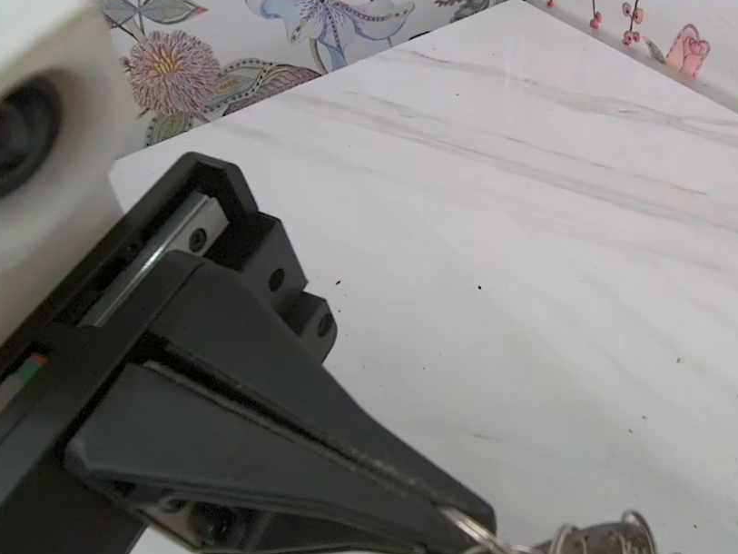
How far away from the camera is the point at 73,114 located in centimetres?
9.7

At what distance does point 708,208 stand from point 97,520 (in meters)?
0.493

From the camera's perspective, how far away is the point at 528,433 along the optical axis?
37.6cm

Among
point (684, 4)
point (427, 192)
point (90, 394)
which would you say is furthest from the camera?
point (684, 4)

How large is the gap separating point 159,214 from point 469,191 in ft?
1.341

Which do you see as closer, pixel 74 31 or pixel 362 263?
pixel 74 31

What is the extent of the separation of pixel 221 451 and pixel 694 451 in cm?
32.2

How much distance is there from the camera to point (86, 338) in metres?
0.138

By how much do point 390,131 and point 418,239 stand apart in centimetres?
15.2

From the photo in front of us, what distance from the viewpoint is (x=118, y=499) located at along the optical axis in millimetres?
142

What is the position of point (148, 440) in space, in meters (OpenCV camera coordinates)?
(-0.039, 0.029, 0.127)

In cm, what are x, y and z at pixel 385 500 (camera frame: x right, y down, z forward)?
(0.4, 4.2, 12.5)

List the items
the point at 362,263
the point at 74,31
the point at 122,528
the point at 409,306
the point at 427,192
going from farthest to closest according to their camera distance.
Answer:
the point at 427,192 → the point at 362,263 → the point at 409,306 → the point at 122,528 → the point at 74,31

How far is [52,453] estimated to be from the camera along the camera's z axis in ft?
0.418

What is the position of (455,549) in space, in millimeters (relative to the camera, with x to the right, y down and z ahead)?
(18, 52, 122)

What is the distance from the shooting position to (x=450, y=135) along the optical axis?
0.602m

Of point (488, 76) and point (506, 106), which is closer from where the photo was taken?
point (506, 106)

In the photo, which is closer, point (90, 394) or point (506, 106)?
point (90, 394)

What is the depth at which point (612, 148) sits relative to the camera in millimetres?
550

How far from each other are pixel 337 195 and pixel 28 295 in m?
0.429

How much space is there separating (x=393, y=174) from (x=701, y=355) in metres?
0.311

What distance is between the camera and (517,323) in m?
0.434

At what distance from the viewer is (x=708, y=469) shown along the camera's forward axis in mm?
334
